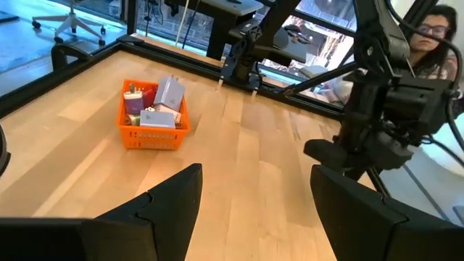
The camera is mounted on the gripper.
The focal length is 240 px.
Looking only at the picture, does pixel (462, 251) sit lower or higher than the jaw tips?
lower

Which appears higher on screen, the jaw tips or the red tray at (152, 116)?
the red tray at (152, 116)

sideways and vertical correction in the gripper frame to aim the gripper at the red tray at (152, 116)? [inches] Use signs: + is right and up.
[-5.8, -2.1]

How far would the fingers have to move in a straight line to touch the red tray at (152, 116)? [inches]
12.6

